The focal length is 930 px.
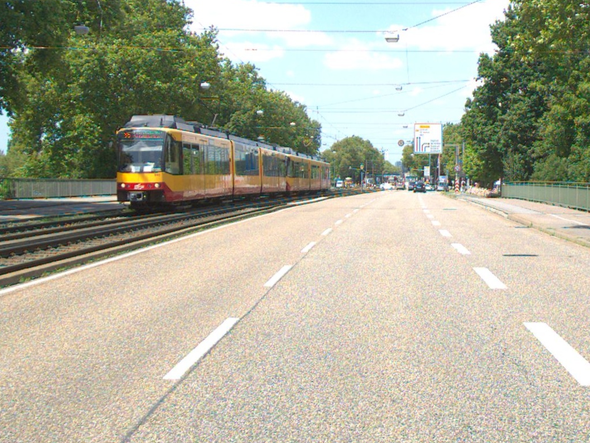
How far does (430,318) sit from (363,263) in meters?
6.26

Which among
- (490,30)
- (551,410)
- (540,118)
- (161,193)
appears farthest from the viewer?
(490,30)

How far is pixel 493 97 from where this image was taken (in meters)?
75.7

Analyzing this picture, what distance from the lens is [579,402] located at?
6.27 m

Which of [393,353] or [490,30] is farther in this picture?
[490,30]

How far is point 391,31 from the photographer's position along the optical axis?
143ft

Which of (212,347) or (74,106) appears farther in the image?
(74,106)

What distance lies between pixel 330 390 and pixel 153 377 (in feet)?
4.38

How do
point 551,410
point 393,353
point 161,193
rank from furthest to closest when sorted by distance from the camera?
point 161,193
point 393,353
point 551,410

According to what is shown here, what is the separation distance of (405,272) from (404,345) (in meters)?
6.46

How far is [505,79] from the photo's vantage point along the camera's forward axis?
73.6m

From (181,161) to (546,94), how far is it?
4103 cm

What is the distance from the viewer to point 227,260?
1682cm

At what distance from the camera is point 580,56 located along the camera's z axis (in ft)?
219

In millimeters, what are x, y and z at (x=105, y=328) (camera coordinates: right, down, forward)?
(-1841, 984, 9434)

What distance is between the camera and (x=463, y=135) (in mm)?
78238

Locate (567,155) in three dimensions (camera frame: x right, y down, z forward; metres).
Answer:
(19.78, -4.52, 65.81)

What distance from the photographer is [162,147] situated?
1546 inches

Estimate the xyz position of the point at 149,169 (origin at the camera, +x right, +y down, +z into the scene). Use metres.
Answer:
(-5.92, -2.07, 39.06)

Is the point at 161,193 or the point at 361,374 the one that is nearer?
the point at 361,374

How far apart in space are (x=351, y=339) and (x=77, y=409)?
330 cm

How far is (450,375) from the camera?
7.15 m

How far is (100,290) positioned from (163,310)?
6.72 feet
